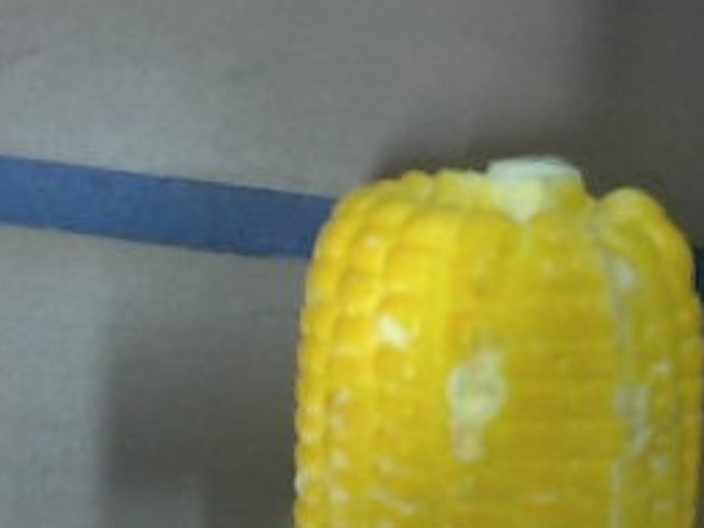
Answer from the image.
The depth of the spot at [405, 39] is 18.0 centimeters.
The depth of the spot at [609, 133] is 18.1 centimeters.
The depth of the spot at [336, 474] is 15.0 centimeters.
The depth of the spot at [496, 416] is 14.1 centimeters.
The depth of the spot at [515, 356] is 14.1 centimeters.
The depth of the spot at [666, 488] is 14.7 centimeters.
